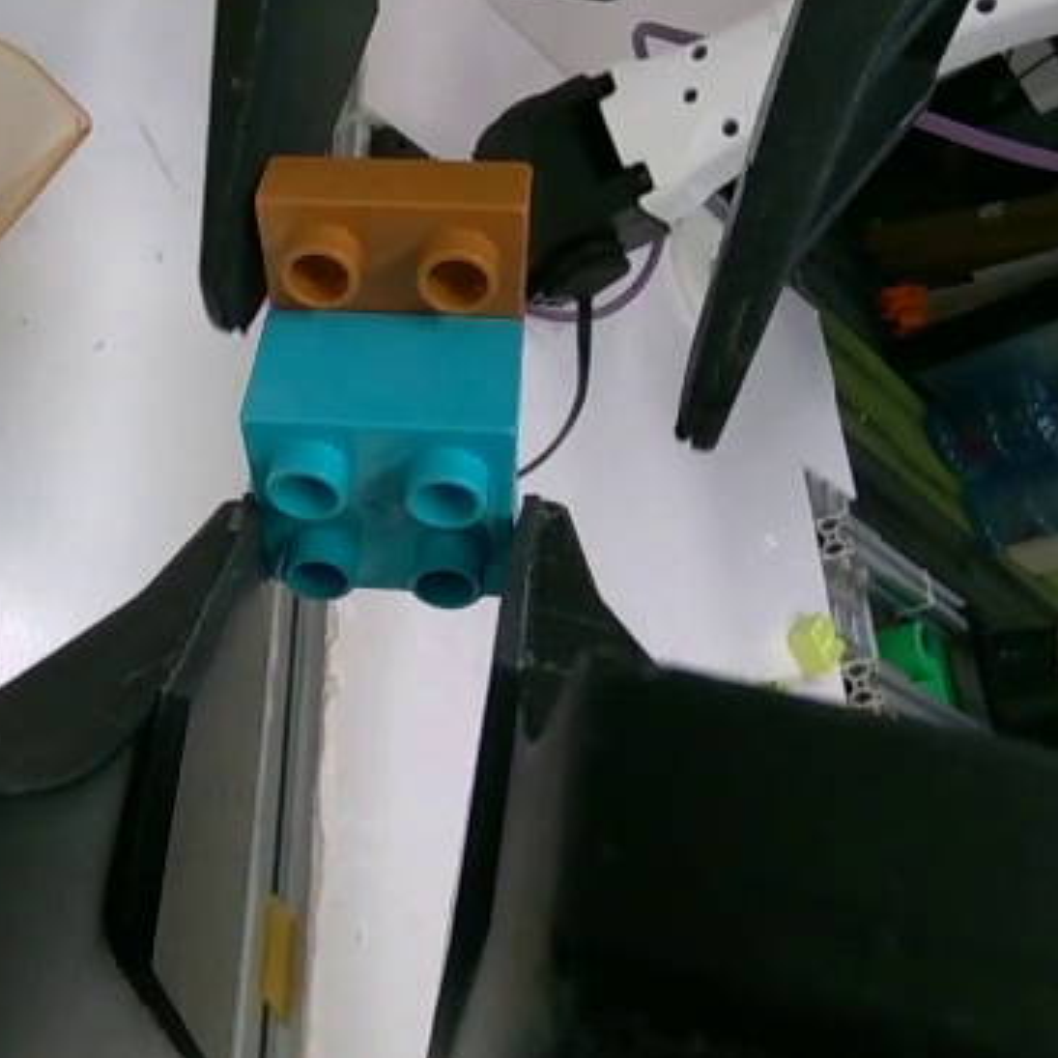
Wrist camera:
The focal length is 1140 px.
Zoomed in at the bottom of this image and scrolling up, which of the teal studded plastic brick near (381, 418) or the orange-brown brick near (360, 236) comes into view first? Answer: the teal studded plastic brick
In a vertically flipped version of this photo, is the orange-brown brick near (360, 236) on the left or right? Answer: left
